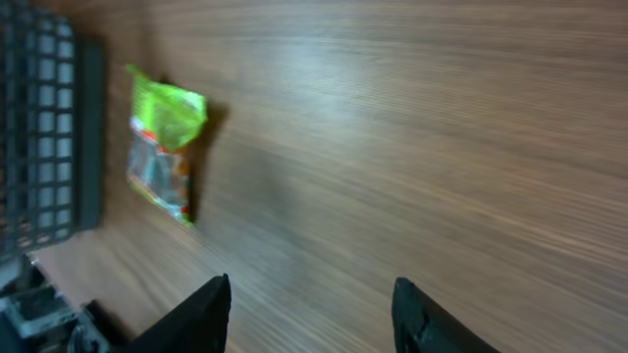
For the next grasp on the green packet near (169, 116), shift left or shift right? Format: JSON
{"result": "left"}
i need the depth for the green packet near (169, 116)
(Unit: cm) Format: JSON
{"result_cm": 34.6}
